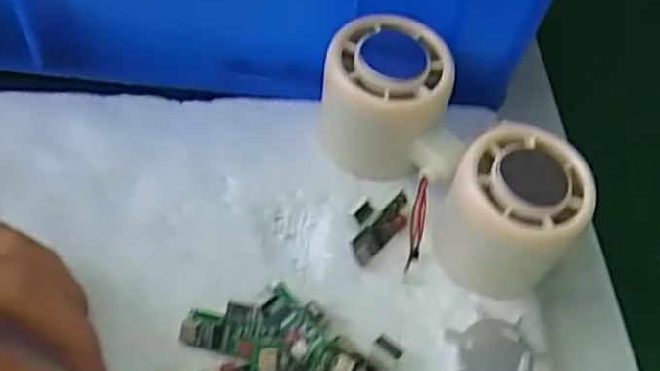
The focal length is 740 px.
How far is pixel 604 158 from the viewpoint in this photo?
150.5 cm

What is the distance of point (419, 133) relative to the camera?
0.321 m

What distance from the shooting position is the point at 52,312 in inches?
10.19

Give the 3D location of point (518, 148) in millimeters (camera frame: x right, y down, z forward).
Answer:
(77, -15, 294)

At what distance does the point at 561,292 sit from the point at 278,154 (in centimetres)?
14.6

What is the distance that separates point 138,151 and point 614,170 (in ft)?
4.350

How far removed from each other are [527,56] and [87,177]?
22.0cm

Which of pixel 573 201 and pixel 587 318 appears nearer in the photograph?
pixel 573 201

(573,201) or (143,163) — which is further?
(143,163)

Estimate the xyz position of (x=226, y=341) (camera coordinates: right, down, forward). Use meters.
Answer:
(-0.040, 0.061, 0.290)

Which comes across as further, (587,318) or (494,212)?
(587,318)

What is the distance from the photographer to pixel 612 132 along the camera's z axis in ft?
4.740

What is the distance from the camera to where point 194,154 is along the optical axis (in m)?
0.342

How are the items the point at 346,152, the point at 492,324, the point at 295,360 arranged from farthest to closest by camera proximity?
the point at 346,152
the point at 492,324
the point at 295,360

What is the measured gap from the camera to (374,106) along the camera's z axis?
306 millimetres

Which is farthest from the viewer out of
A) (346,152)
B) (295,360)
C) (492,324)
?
(346,152)

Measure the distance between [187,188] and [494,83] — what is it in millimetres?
170

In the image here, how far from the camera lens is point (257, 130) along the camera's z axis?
0.352 m

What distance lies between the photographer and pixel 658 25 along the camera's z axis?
1138mm

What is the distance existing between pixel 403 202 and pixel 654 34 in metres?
1.002

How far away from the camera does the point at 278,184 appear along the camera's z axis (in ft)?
1.105

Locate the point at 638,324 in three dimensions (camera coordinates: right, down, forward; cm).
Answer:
(18.4, 8.3, 42.3)

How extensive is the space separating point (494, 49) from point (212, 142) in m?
0.146
